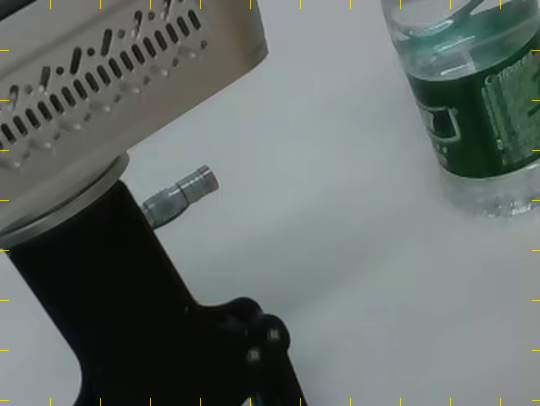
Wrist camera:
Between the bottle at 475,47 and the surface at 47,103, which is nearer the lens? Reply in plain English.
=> Comparing the surface at 47,103 with the bottle at 475,47, the nearer to the camera is the surface at 47,103.
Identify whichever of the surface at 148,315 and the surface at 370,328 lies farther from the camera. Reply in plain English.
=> For the surface at 148,315 versus the surface at 370,328, the deeper object is the surface at 370,328.
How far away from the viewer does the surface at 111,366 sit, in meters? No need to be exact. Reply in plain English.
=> The image puts the surface at 111,366 at a depth of 0.31 metres.
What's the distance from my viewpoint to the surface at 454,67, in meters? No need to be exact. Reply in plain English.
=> The camera is separated from the surface at 454,67 by 0.40 metres.
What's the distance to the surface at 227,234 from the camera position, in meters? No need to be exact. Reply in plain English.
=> Relative to the camera, the surface at 227,234 sits at a depth of 0.53 metres.
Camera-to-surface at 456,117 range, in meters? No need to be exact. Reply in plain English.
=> The range from the camera to the surface at 456,117 is 0.42 metres.
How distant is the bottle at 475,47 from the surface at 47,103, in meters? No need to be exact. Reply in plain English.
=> Between the surface at 47,103 and the bottle at 475,47, the distance is 0.21 metres.
